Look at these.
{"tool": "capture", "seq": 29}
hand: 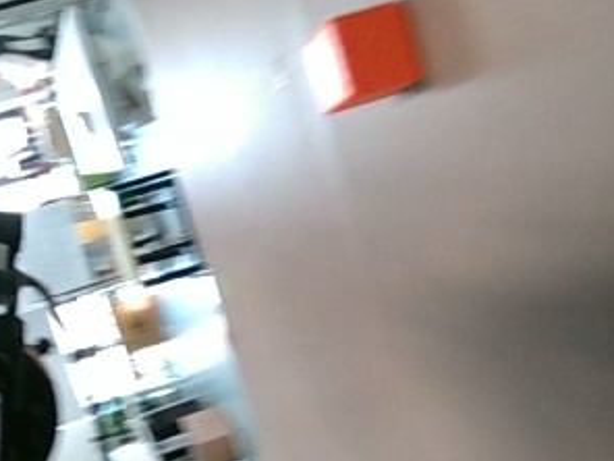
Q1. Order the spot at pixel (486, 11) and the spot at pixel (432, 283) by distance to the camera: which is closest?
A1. The spot at pixel (486, 11) sits closer.

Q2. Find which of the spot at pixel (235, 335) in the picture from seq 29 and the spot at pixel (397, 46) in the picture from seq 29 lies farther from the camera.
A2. The spot at pixel (235, 335) in the picture from seq 29, by depth.

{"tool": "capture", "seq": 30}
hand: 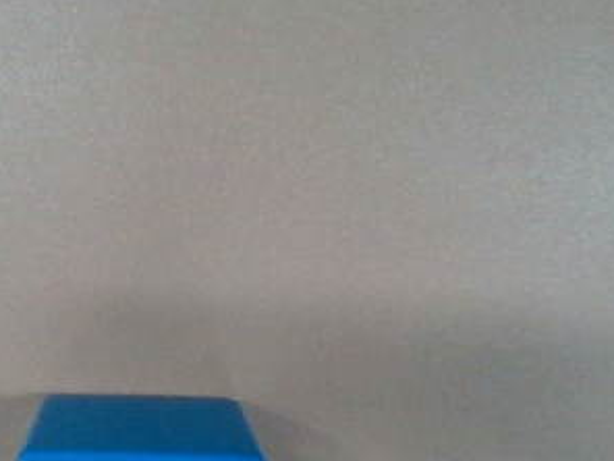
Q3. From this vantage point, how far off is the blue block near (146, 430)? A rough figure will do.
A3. The depth is 168 millimetres.

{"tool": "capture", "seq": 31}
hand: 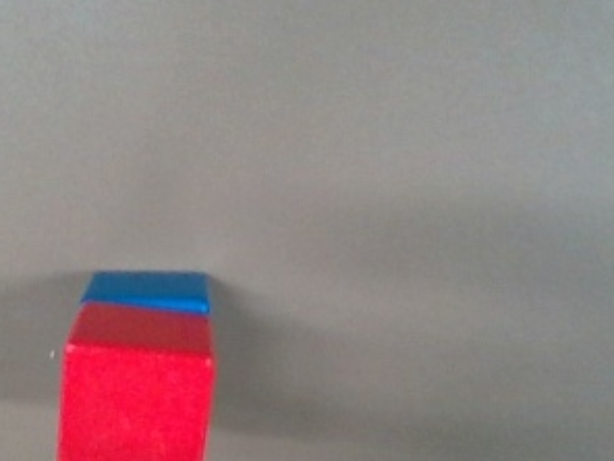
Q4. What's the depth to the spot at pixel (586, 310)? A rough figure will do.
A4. 373 millimetres.

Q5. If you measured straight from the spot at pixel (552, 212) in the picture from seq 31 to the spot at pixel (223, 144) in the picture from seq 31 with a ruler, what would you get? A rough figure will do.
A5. roughly 144 millimetres

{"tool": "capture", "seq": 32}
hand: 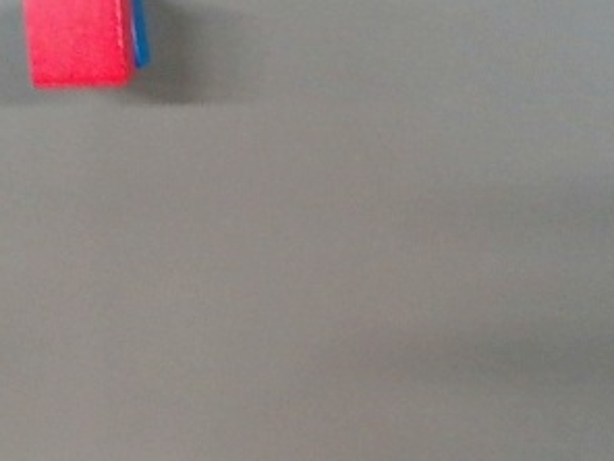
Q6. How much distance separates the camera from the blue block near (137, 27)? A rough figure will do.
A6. The camera is 457 millimetres from the blue block near (137, 27).

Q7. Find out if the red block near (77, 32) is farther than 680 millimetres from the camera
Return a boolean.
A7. false

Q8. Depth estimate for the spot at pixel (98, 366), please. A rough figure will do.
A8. The camera is 554 millimetres from the spot at pixel (98, 366).

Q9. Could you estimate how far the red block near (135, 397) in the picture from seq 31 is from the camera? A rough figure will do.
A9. It's roughly 262 millimetres from the lens.

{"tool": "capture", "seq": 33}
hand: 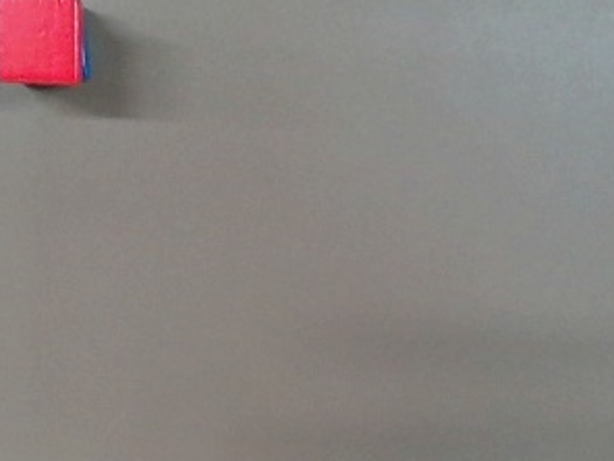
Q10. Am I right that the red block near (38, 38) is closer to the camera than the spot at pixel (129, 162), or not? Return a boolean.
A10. true

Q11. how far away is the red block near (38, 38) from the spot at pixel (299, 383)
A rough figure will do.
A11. Roughly 324 millimetres.

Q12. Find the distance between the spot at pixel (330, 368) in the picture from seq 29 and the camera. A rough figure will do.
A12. About 863 millimetres from the camera.

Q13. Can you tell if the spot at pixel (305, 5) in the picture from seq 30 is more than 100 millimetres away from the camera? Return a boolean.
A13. true

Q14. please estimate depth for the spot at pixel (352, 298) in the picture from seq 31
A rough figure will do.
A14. Looks like 359 millimetres.

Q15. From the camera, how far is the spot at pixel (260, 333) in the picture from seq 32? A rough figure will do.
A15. The camera is 553 millimetres from the spot at pixel (260, 333) in the picture from seq 32.

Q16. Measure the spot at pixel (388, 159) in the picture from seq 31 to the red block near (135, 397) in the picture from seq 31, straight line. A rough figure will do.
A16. Approximately 152 millimetres.

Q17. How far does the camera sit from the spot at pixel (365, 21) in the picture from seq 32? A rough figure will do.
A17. Roughly 506 millimetres.

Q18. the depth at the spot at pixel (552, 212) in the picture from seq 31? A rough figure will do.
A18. It's about 362 millimetres away.

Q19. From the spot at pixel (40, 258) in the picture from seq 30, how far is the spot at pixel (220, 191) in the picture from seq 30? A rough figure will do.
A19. Around 47 millimetres.

